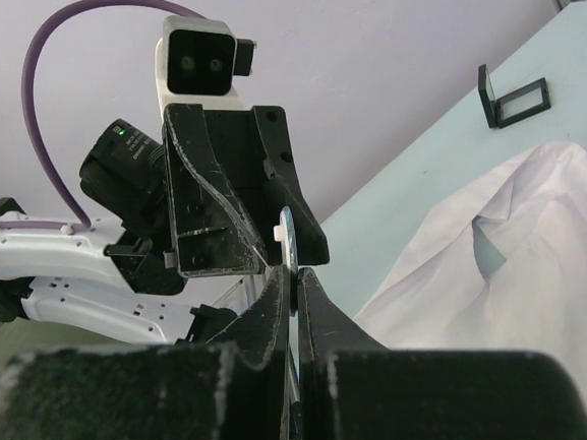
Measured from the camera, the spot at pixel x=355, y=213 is 69.9 centimeters away.
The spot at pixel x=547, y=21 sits 70.5 centimeters from the camera.
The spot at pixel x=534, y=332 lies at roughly 33.8 centimeters from the camera.
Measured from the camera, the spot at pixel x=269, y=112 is 25.3 centimeters away.
